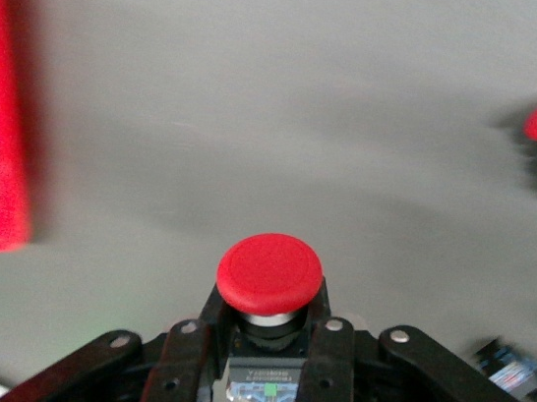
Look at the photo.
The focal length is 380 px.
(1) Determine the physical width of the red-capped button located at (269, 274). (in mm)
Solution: Roughly 38 millimetres.
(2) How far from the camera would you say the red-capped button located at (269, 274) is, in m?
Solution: Roughly 0.136 metres from the viewpoint.
